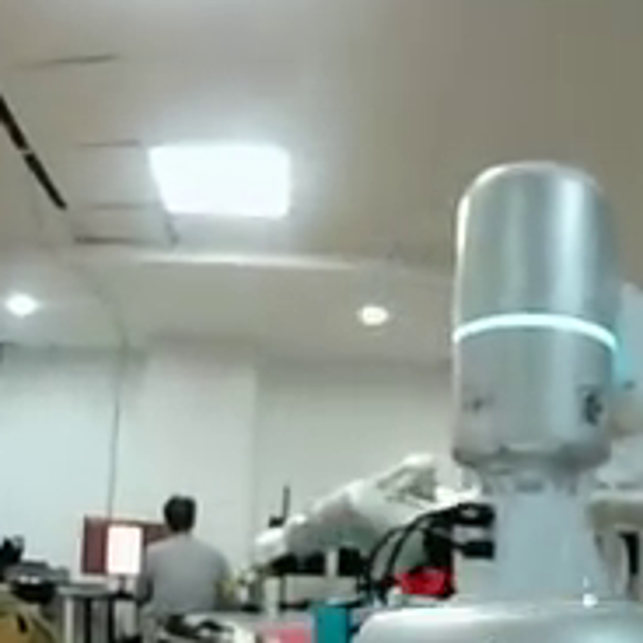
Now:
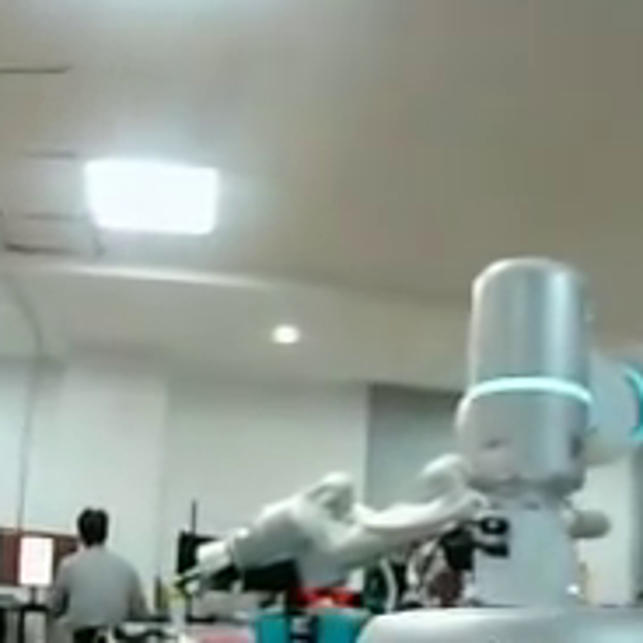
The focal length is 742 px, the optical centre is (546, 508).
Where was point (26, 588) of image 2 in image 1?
[113, 577]
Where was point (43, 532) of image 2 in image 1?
[132, 521]
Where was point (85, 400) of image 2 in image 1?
[171, 388]
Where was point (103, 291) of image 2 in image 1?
[182, 279]
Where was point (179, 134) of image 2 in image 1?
[237, 115]
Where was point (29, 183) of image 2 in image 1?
[93, 174]
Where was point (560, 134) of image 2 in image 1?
[638, 91]
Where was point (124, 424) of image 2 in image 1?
[212, 411]
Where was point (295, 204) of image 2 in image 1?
[368, 180]
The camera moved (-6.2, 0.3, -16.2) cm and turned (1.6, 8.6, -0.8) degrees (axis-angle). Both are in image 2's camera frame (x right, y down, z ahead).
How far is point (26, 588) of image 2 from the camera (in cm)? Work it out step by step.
Match in image 1: (113, 577)
Lens distortion: too large to triangulate
Depth by eye ~ 370.9 cm
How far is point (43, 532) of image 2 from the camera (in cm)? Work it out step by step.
Match in image 1: (132, 521)
Lens distortion: too large to triangulate
Depth by eye ~ 388.8 cm
